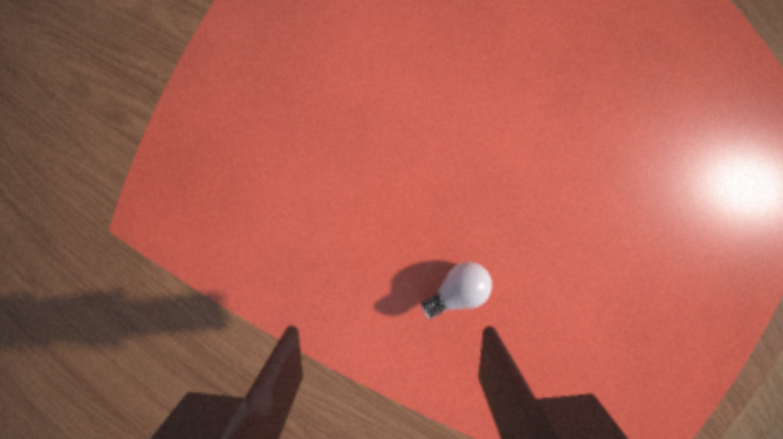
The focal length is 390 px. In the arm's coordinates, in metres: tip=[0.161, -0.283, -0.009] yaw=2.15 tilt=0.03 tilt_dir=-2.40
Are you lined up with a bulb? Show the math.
Bulb: pixel (459, 290)
Going straight down, the gripper lands at: (391, 289)
Error right in the image ≈ 0.034 m
Error up in the image ≈ 0.006 m
Image right, in the arm's axes = (cos(yaw), sin(yaw)) = (cos(2.15), sin(2.15)) = (-0.547, 0.837)
Image up, in the arm's axes = (-sin(yaw), cos(yaw)) = (-0.837, -0.547)
Move = error right * image right + error up * image up = 0.034 * (-0.547, 0.837) + 0.006 * (-0.837, -0.547) = (-0.024, 0.025) m
New position = tip + move = (0.161, -0.283) + (-0.024, 0.025) = (0.137, -0.258) m
Length of the move = sqrt((-0.024)^2 + 0.025^2) = 0.035 m
Lined up (within 0.02 m)? 0.035 >= 0.02, so no
